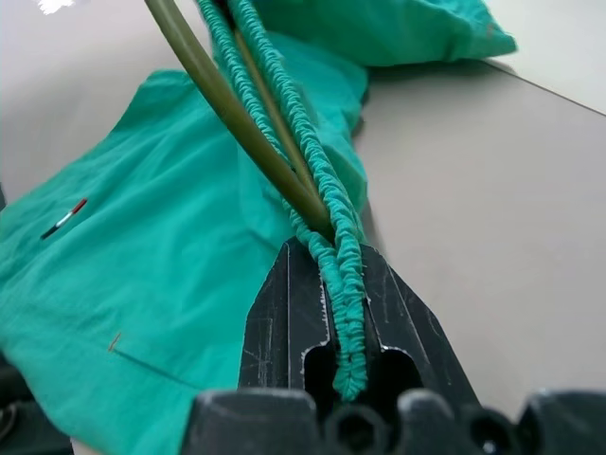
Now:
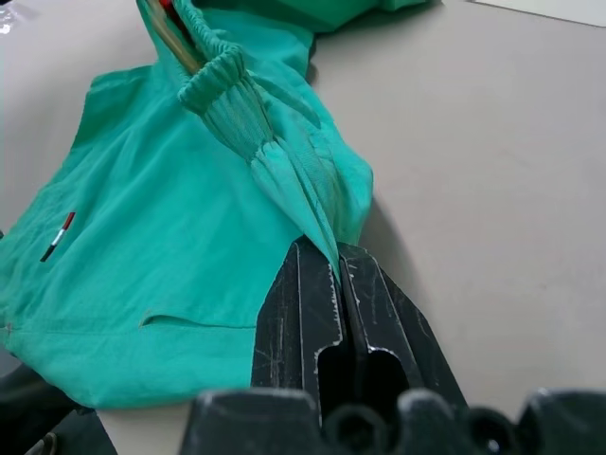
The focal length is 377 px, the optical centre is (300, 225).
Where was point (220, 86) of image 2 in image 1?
moved
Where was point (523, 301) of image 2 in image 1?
[515, 389]
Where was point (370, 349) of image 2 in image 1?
on the gripper
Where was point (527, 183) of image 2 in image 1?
[536, 262]
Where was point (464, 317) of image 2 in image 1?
hidden
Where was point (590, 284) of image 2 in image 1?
[586, 383]
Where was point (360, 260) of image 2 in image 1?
on the gripper
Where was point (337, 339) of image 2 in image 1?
on the gripper
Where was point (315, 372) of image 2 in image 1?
on the gripper
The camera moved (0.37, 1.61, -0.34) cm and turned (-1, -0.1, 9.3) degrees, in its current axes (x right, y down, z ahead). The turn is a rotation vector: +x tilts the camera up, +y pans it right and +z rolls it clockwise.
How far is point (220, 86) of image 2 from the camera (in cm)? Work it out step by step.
Match in image 1: it moved, so can't triangulate
Estimated depth ≈ 10.5 cm
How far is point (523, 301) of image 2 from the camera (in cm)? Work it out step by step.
Match in image 1: (515, 389)
Lens distortion: small
Corrected for the turn = (515, 389) rotated by (1, 0.1, -9.3) degrees = (537, 345)
Disparity in y = 345 - 301 = 44 px
Pixels from centre = 345 - 225 = 120 px
Depth = (focal length × move down - pixels from centre × move ahead) / disparity = (377 × 1.61 - 120 × (-0.34)) / 44 = (606.97 - (-40.8)) / 44 = 647.77 / 44 = 14.7 cm
